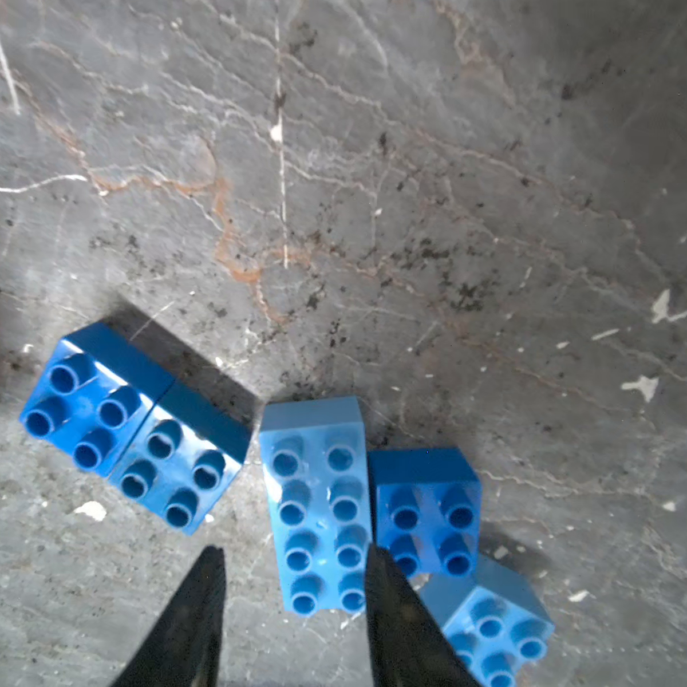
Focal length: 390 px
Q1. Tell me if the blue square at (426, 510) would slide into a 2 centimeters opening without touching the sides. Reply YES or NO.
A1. NO

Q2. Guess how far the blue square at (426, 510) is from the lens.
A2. about 117 millimeters

